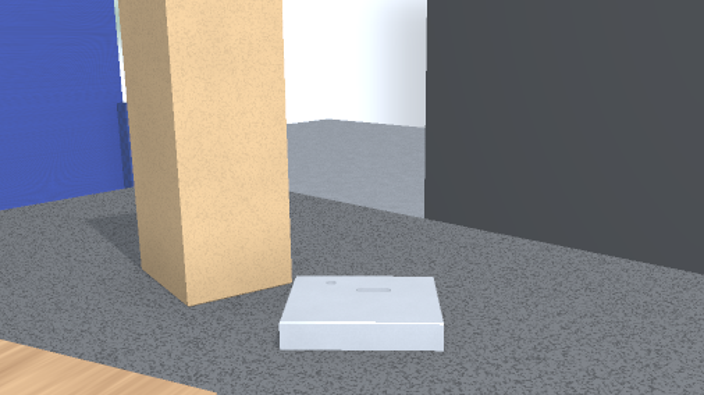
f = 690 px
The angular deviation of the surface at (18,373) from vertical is 90°.
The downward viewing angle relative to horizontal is 13°.
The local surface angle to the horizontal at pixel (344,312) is 0°.
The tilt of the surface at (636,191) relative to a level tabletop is 90°.
